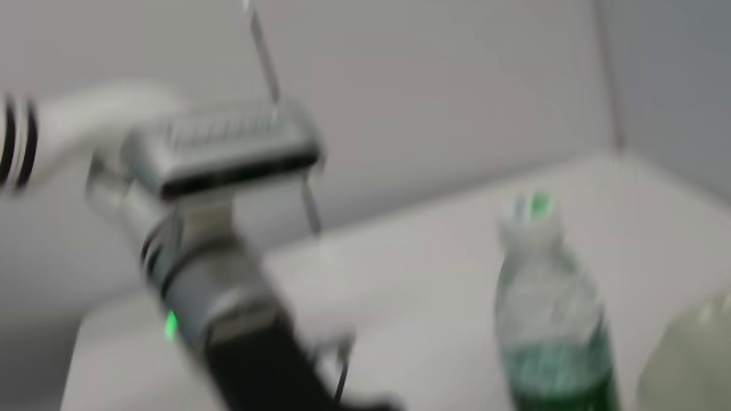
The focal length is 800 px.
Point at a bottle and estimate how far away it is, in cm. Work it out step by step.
Pixel: (552, 338)
Edges: (499, 341), (604, 319)
Span in pixels = sqrt((604 - 499)^2 + (341 - 319)^2) = 107 px
Real span: about 5.5 cm
Distance from the camera = focal length * real span / span in pixels = 800 * 5.5 / 107 = 41.1 cm
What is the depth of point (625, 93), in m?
0.86
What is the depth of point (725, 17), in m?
0.65
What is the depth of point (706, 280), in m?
0.62
